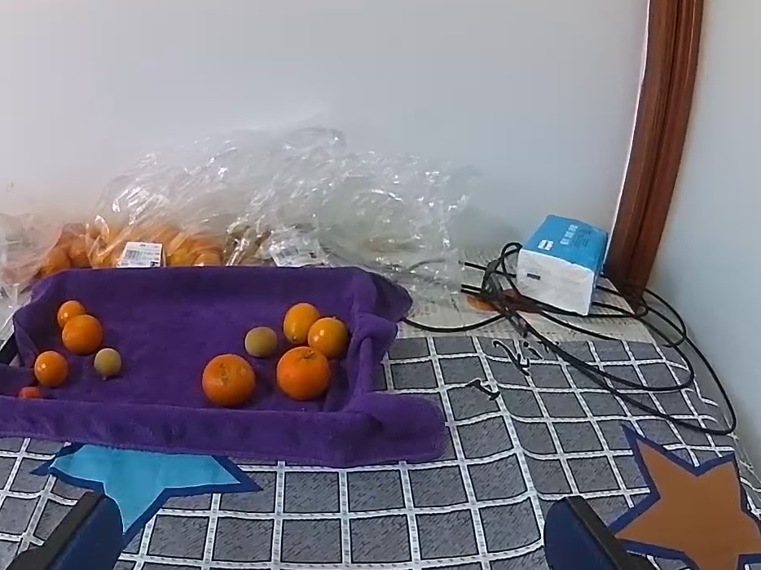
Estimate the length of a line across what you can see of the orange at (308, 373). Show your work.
Physical size ≈ 4.0 cm
Endpoints: (277, 373), (330, 373)
Apparent size = 330 - 277 = 53 px
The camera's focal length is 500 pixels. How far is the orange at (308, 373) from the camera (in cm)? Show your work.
Depth = focal length × physical size / apparent size = 500 × 4.0 / 53 = 37.7 cm
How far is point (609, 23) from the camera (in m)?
0.460
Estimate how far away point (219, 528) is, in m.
0.301
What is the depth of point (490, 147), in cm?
57.4
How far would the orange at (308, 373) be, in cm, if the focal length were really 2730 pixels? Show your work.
Depth = focal length × physical size / apparent size = 2730 × 4.0 / 53 = 206.0 cm
